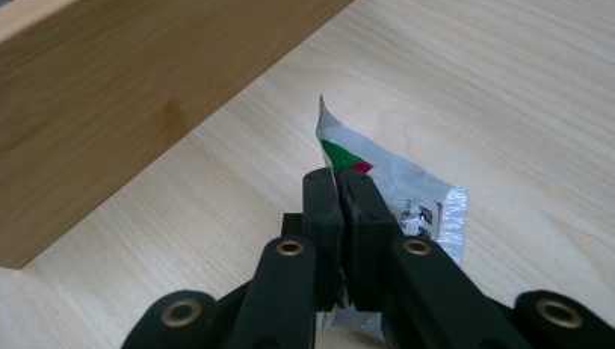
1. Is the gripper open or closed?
The gripper is closed, or very nearly so.
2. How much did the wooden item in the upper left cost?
Can't tell from the photo.
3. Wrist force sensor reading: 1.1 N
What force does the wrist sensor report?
The wrist sensor reports a force of 1.1 N.
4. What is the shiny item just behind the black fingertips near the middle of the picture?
A small foil packet.
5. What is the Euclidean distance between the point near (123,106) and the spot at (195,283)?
0.071 m
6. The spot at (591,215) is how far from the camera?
0.135 m
